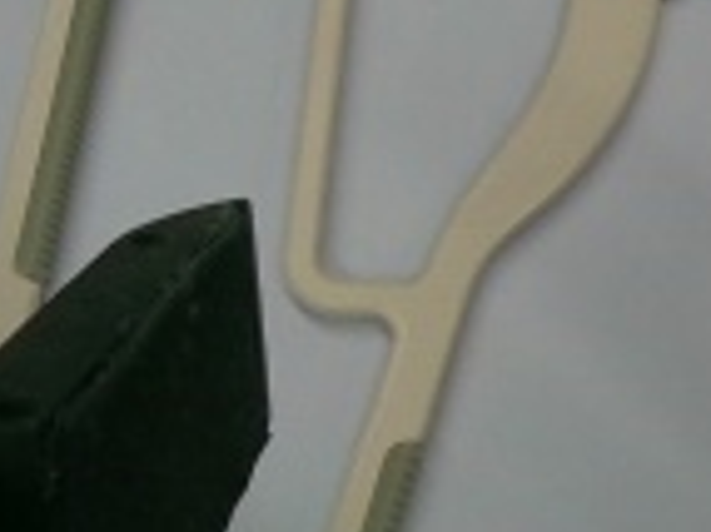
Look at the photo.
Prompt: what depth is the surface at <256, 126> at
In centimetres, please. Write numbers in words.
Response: twenty-two centimetres

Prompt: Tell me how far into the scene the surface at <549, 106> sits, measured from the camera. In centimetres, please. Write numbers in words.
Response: twenty-one centimetres

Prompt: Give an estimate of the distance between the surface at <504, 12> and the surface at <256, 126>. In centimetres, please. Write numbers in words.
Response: six centimetres

